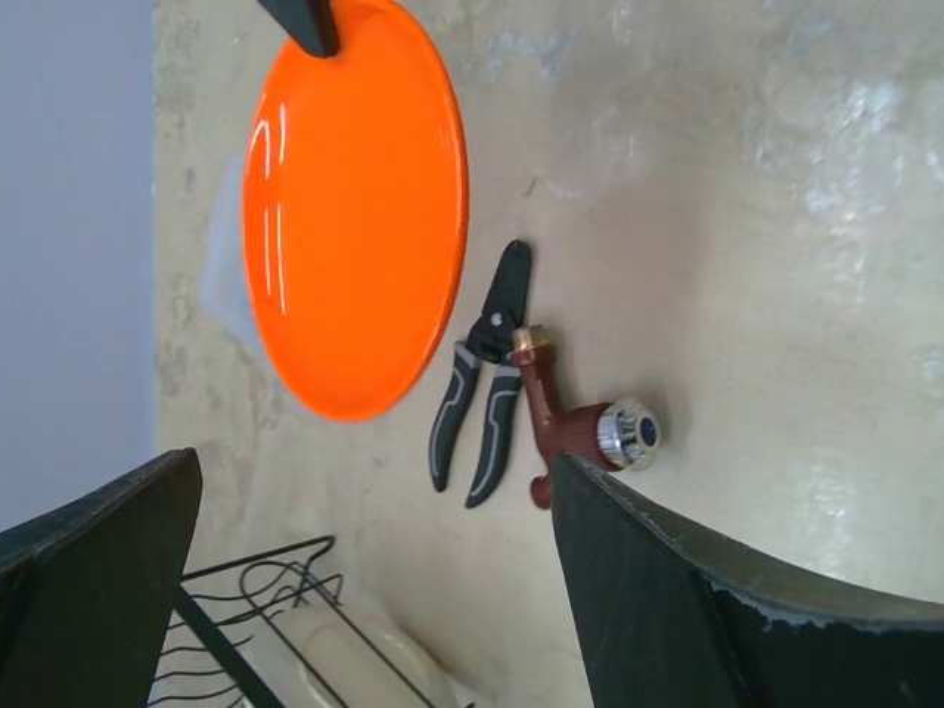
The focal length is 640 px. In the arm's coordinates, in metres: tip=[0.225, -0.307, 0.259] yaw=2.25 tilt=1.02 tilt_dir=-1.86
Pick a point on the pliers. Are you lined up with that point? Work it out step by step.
Pliers: at (496, 421)
Spot straight below the gripper: (705, 386)
Error right in the picture ≈ -0.120 m
Error up in the picture ≈ -0.031 m
Picture right, in the arm's axes = (cos(yaw), sin(yaw)) = (cos(2.25), sin(2.25)) = (-0.628, 0.778)
Picture up, in the arm's axes = (-sin(yaw), cos(yaw)) = (-0.778, -0.628)
Move = error right · picture right + error up · picture up = -0.120 · (-0.628, 0.778) + (-0.031) · (-0.778, -0.628) = (0.099, -0.074) m
Target = tip + move = (0.225, -0.307) + (0.099, -0.074) = (0.324, -0.381) m
Distance to move = √(0.099² + (-0.074)²) = 0.124 m
Lined up (within 0.02 m)? 0.124 ≥ 0.02, so no
